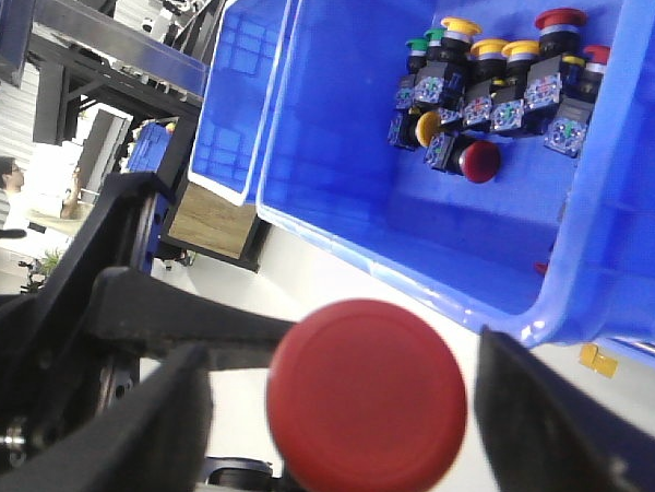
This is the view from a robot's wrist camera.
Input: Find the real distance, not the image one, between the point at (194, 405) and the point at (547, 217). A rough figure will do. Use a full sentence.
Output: Taking depth into account, the point at (194, 405) and the point at (547, 217) are 38 cm apart.
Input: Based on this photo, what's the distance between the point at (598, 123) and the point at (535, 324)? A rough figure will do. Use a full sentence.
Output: The point at (598, 123) and the point at (535, 324) are 8 cm apart.
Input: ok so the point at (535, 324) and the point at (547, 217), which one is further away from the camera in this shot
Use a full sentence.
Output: Depth comparison of the point at (535, 324) and the point at (547, 217): the farther is the point at (547, 217).
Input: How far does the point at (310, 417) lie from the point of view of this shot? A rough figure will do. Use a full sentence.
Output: The point at (310, 417) has a depth from the camera of 10 cm.
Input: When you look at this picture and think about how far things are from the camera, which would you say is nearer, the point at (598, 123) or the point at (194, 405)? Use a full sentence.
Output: The point at (598, 123) and the point at (194, 405) differ in depth, and the closer of them is the point at (194, 405).
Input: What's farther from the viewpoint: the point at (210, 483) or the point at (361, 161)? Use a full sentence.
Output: Between the point at (210, 483) and the point at (361, 161), the greater distance from the camera belongs to the point at (361, 161).
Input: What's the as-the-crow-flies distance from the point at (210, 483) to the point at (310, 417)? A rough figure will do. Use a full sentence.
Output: The Euclidean distance from the point at (210, 483) to the point at (310, 417) measures 9 cm.
